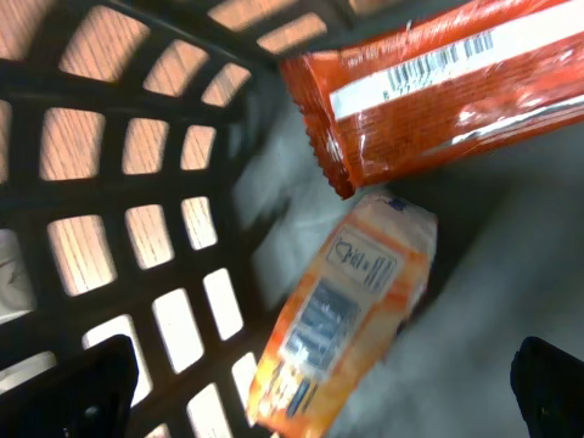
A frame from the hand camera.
Prompt: How far from the camera would you say the long orange packet at pixel <489, 67> is?
Response: About 0.107 m from the camera.

Prompt: The point at <568, 351> is how far from the camera?
Response: I'd estimate 0.131 m.

Prompt: Compare the depth of the point at <562, 164> and the point at <580, 79>; which is closer to the camera?
Response: The closer one is the point at <580, 79>.

Prompt: Depth estimate for the point at <292, 318>, please.
Response: The depth is 0.111 m.

Prompt: Can you tell how much farther the camera is from the point at <166, 108> than from the point at <119, 348>?
Response: 0.030 m more distance.

Prompt: From this vantage point, how far off is the small orange-and-white pouch at pixel <348, 303>?
Response: 0.107 m, roughly.

Prompt: What's the z-distance of the point at <73, 269> from the camera?
Response: The camera is 0.110 m from the point at <73, 269>.

Prompt: How far are the long orange packet at pixel <489, 67> and the small orange-and-white pouch at pixel <348, 303> from each other?
Response: Roughly 0.077 m.

